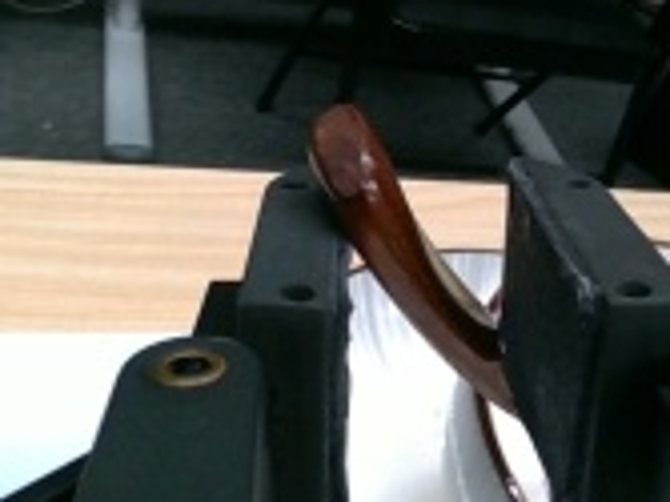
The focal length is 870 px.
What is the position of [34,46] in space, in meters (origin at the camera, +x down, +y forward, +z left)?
(-0.358, 1.537, 0.524)

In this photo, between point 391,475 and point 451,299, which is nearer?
point 451,299

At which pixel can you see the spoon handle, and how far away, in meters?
(399, 251), 0.102 meters

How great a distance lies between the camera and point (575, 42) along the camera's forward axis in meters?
1.055

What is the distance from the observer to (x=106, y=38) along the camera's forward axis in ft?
5.127

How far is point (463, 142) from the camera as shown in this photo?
1.622m

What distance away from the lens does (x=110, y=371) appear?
9.29 inches

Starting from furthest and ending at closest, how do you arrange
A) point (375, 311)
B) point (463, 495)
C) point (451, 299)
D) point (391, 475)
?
1. point (375, 311)
2. point (391, 475)
3. point (463, 495)
4. point (451, 299)

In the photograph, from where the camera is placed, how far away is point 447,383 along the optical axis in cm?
23.7

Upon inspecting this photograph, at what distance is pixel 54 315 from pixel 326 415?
20.6 centimetres

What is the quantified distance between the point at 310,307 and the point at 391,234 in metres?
0.023

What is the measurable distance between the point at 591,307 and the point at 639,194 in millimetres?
362

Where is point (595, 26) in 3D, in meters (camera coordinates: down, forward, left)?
(-0.289, 1.102, -0.336)

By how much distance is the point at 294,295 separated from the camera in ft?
0.278

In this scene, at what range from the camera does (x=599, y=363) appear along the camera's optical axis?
8.1cm

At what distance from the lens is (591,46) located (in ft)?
3.482

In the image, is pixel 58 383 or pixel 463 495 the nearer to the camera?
pixel 463 495

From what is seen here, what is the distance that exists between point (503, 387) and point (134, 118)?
134.3cm
